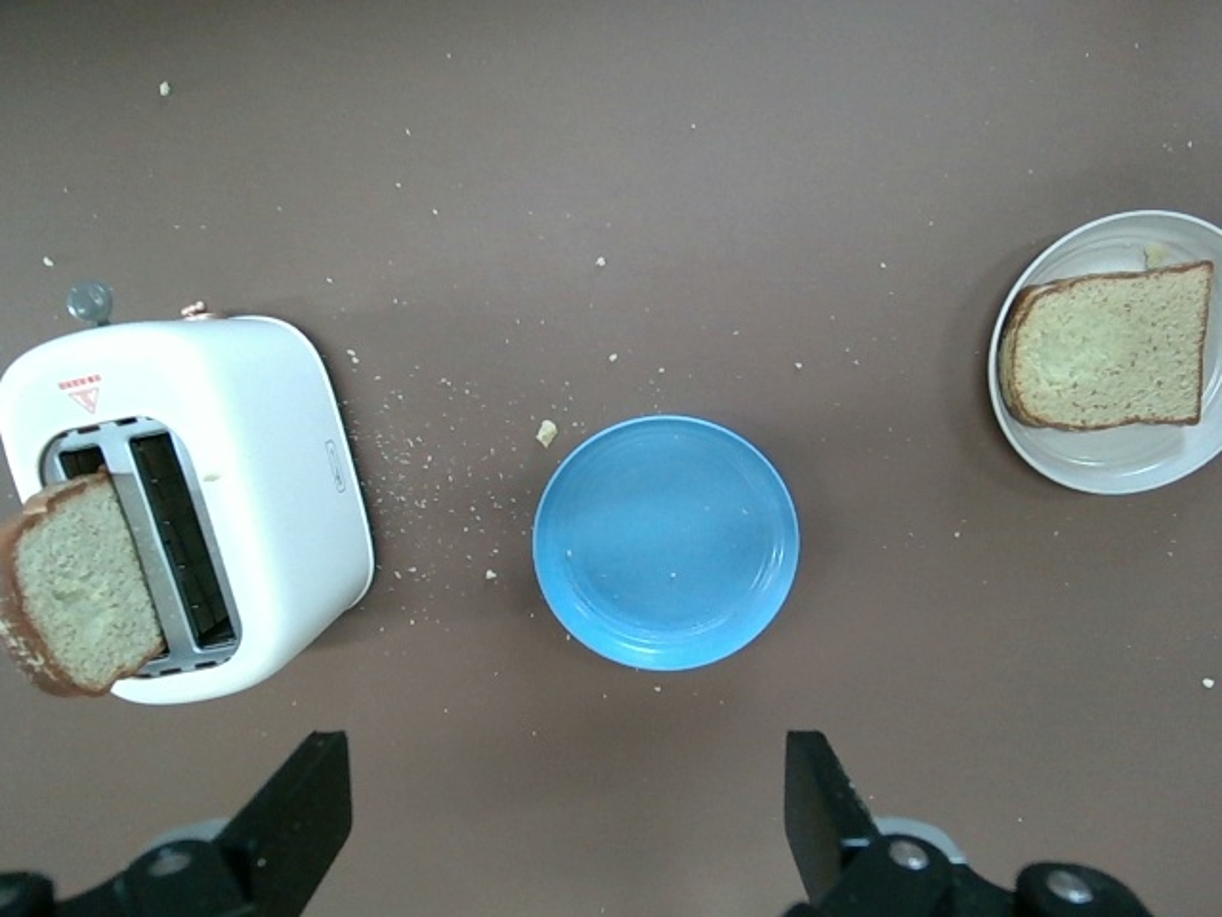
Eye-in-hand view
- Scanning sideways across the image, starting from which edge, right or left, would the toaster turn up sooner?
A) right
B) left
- B
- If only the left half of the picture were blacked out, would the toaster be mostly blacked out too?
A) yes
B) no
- A
